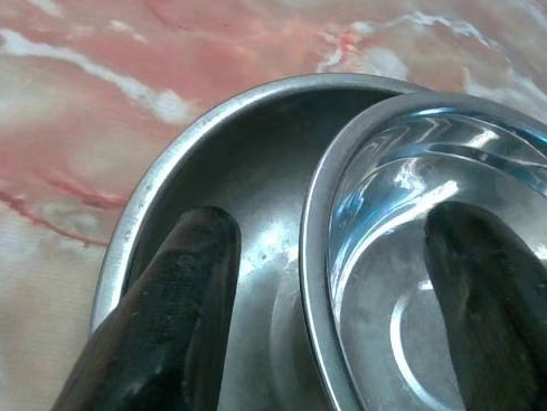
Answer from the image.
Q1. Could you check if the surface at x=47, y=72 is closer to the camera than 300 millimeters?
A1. yes

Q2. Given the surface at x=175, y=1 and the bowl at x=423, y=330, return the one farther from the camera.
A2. the surface at x=175, y=1

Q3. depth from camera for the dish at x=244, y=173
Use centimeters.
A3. 15 centimeters

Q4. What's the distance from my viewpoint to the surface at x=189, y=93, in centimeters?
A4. 19 centimeters

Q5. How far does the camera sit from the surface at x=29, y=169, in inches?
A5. 6 inches

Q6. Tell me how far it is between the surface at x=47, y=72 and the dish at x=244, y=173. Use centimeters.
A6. 8 centimeters

